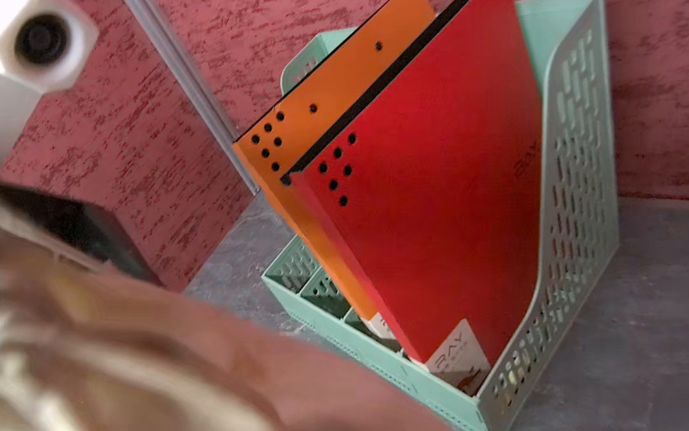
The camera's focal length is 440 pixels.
Operator: So how much further back is point (191, 99) than point (378, 172), then? Reply in plain English.
Robot: 20 inches behind.
Operator: How far back from the lens is point (529, 145)? Reply in plain English.
Robot: Around 18 inches.
Operator: Using depth, how far is point (378, 172) from point (547, 15)? Reply in plain English.
Robot: That's roughly 8 inches.
Operator: Depth reading at point (492, 235)? Reply in plain English.
Robot: 17 inches.
Operator: How far off is point (688, 161) from whoever took this picture? Reply in plain English.
Robot: Looks like 21 inches.
Operator: what is distance between point (191, 99) and point (492, 235)
Reply in plain English.
Robot: Estimated: 26 inches.
Operator: distance from point (586, 47) to point (688, 161)? Reply in plain English.
Robot: ~10 inches
